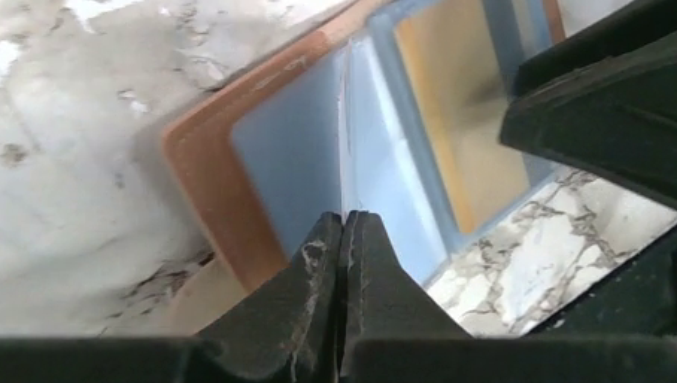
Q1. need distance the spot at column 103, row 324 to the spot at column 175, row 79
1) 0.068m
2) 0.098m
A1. 1

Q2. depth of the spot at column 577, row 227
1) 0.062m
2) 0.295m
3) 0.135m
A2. 2

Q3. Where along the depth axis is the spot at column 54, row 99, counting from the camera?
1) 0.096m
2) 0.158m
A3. 2

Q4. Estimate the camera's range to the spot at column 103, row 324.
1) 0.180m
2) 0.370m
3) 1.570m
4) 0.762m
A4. 1

